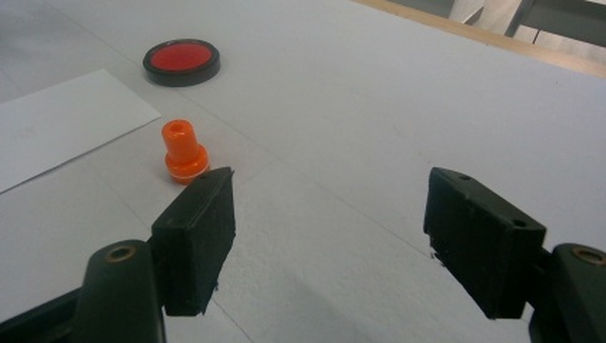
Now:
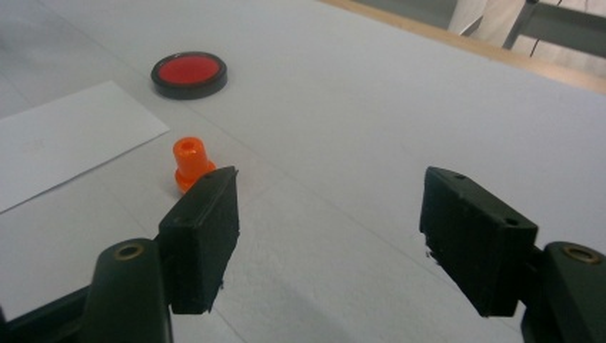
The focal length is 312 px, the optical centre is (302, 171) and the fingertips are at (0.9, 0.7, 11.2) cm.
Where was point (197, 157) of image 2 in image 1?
[186, 139]
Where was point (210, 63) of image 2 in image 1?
[203, 50]
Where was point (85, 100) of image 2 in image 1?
[76, 88]
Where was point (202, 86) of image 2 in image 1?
[194, 73]
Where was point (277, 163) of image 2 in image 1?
[271, 148]
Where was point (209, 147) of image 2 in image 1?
[199, 131]
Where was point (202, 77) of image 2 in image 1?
[194, 64]
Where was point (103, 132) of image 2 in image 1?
[94, 118]
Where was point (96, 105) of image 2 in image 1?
[88, 92]
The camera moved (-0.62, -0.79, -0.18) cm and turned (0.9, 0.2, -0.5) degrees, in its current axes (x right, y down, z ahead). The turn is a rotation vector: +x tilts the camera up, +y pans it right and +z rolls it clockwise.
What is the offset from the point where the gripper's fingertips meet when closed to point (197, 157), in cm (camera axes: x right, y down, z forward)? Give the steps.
Match in image 1: (186, 139)
Lens distortion: small
Without the rotation = (186, 139) rotated by (-0.9, -0.2, 0.5) degrees = (185, 143)
Disparity in y = 143 − 157 = -14 px
Pixels from centre = 143 − 171 = -28 px
Depth = (focal length × move down − pixels from centre × move ahead) ÷ disparity = (312 × (-0.79) − (-28) × (-0.18)) ÷ (-14) = (-246.48 − 5.04) ÷ (-14) = -251.52 ÷ (-14) = 18.0 cm
Right of the camera = (x − centre x) × depth ÷ focal length = (197 − 302) × 18.0 ÷ 312 = -6.1 cm
Down from the camera = (y − centre y) × depth ÷ focal length = (157 − 171) × 18.0 ÷ 312 = -0.8 cm
From the fingertips = (right, down, depth) − fingertips = (-6.1, -0.8, 18.0) − (0.9, 0.7, 11.2) = (-7.0, -1.5, 6.8) cm
Between the fingers? no
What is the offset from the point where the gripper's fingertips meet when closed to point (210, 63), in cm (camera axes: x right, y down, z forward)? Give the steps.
Match in image 1: (203, 50)
Lens distortion: small
Without the rotation = (203, 50) rotated by (-0.9, -0.2, 0.5) degrees = (203, 55)
Disparity in y = 55 − 63 = -8 px, too small to triangulate
Estimated depth ≈ 30.2 cm
Right of the camera = (x − centre x) × depth ÷ focal length = (210 − 302) × 30.2 ÷ 312 = -8.9 cm
Down from the camera = (y − centre y) × depth ÷ focal length = (63 − 171) × 30.2 ÷ 312 = -10.5 cm
From the fingertips = (right, down, depth) − fingertips = (-8.9, -10.5, 30.2) − (0.9, 0.7, 11.2) = (-9.8, -11.2, 19.0) cm
Between the fingers? no
